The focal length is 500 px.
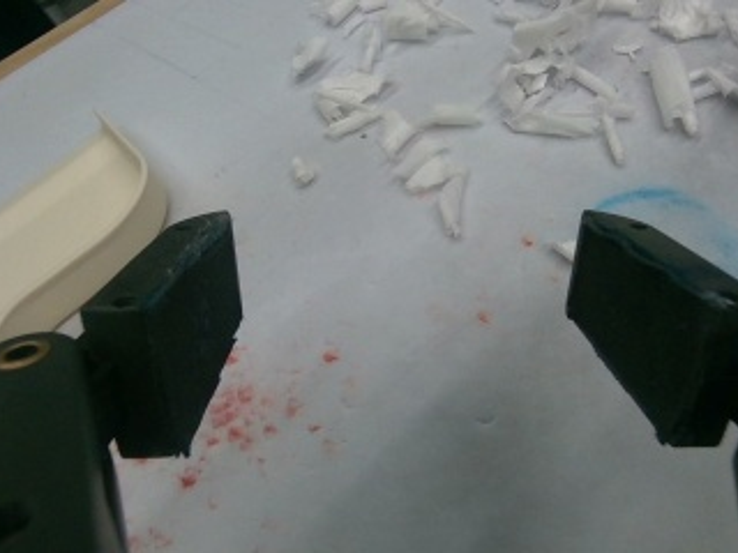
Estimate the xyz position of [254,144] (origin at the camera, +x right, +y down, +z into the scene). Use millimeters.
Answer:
(-49, -57, 217)

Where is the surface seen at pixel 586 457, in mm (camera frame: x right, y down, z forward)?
(51, 42, 115)

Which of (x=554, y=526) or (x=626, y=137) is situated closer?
(x=554, y=526)

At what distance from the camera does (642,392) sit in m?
0.088

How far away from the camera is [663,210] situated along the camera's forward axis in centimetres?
14.6

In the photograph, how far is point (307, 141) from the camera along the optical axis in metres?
0.209

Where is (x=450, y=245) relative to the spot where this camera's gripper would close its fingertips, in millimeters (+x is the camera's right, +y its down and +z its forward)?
(19, -5, 52)

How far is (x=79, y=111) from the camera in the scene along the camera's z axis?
0.277m

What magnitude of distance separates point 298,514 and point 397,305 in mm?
63

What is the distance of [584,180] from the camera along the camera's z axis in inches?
6.31

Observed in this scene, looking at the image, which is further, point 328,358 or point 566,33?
point 566,33

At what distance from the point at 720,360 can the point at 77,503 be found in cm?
8.6

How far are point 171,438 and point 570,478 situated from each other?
8.7 cm

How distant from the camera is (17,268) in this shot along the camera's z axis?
0.682 feet

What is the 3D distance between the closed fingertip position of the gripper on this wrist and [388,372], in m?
0.045

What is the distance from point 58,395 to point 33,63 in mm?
363

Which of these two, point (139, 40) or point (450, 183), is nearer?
point (450, 183)

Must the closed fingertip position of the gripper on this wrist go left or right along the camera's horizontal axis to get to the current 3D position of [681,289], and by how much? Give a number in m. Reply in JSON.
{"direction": "right", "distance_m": 0.043}

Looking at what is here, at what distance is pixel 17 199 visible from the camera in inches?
9.19

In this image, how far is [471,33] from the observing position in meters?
0.223

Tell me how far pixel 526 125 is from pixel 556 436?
112 millimetres

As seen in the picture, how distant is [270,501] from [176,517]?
27mm

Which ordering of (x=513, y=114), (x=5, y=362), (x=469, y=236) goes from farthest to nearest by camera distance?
(x=513, y=114) > (x=469, y=236) > (x=5, y=362)

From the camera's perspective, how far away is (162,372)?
0.078 meters

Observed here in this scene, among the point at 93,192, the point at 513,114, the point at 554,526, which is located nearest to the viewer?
the point at 554,526

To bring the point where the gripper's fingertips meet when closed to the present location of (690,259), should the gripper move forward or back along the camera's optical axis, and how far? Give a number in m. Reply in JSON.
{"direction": "back", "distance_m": 0.023}

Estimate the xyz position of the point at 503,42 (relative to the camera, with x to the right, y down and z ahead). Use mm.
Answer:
(58, -101, 214)
